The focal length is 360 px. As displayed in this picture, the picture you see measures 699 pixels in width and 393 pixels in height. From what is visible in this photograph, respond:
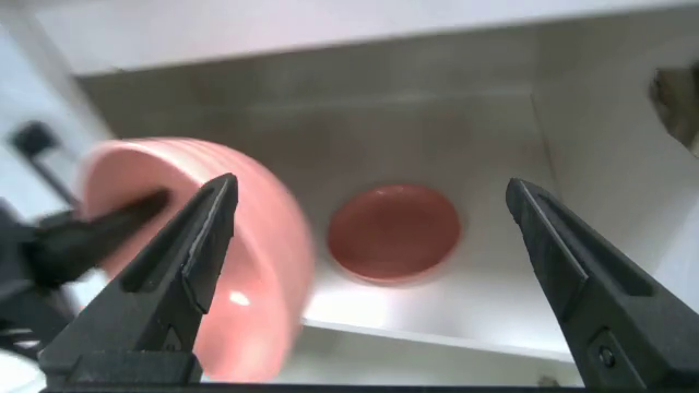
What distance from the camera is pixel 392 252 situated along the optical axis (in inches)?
17.25

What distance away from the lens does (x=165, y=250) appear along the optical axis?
3.42 inches

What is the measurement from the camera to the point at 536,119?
1.991ft

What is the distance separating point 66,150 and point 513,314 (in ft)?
1.374

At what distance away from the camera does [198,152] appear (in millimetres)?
172

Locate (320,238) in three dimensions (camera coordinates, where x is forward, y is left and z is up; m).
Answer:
(0.499, 0.036, -0.060)

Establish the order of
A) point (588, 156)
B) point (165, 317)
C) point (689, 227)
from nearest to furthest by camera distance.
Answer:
point (165, 317)
point (689, 227)
point (588, 156)

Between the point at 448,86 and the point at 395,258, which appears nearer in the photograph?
the point at 395,258

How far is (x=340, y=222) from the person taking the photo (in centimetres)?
49.0

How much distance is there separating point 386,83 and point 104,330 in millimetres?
713

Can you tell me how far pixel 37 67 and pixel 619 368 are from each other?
31.0cm

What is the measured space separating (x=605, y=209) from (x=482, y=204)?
0.179 metres

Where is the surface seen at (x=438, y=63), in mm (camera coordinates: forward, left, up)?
(670, -175, 250)

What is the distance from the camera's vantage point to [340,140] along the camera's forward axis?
0.695 m

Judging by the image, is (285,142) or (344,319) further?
(285,142)

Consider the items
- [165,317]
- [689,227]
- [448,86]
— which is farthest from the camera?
[448,86]

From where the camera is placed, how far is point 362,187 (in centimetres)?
56.9

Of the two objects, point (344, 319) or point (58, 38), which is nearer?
point (58, 38)

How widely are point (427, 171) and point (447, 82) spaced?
0.762 feet

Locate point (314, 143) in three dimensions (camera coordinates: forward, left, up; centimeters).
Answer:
(70.4, 6.4, 10.3)

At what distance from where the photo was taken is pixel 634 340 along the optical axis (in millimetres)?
67

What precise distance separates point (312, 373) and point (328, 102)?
0.555 meters

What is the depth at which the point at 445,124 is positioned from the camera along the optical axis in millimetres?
659
